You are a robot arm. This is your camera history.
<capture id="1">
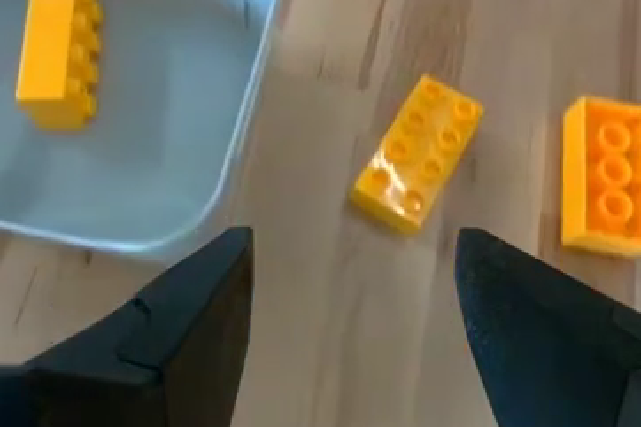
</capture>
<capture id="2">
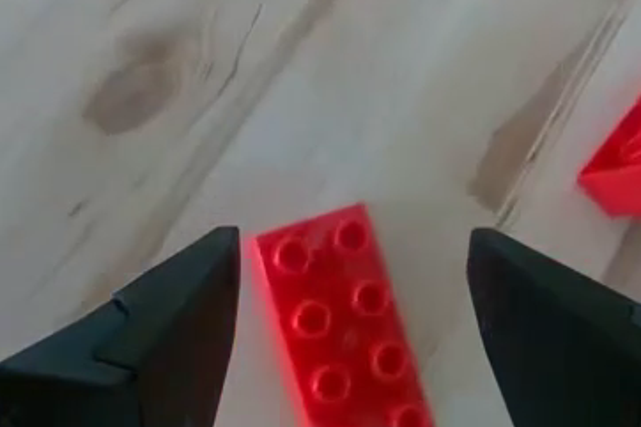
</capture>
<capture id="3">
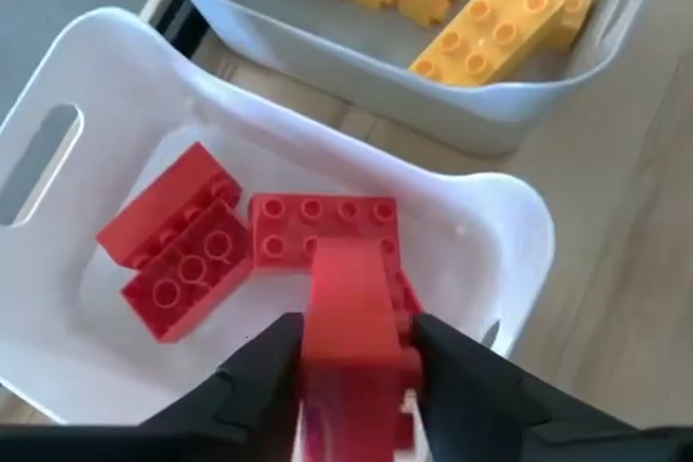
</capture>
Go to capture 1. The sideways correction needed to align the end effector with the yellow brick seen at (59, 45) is 12 cm to the left.
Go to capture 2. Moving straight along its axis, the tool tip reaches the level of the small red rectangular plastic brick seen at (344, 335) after 2 cm.
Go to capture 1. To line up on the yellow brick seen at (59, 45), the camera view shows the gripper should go up.
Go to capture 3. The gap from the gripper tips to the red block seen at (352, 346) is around 2 cm.
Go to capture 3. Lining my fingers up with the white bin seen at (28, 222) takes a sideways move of 14 cm to the left.
